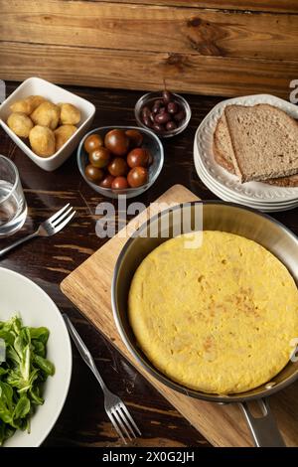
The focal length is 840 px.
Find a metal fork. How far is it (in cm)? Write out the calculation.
Pixel: (109, 396)
Edge pixels: (63, 314), (131, 439)
Size in pixels = √((131 − 63)² + (439 − 314)²) = 142 px
Physical size ≈ 17.5 cm
Depth = focal length × physical size ÷ size in pixels = 840 × 17.5 ÷ 142 = 103.5 cm
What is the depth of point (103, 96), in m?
1.30
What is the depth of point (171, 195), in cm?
116.2
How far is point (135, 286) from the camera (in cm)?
104.7
